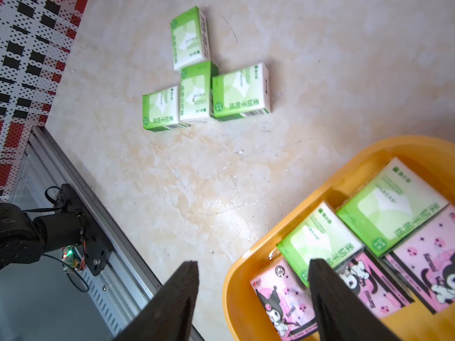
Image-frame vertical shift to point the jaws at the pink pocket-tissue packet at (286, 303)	down
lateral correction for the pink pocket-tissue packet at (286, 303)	0.04 meters to the right
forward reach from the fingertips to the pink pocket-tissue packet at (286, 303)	0.06 meters
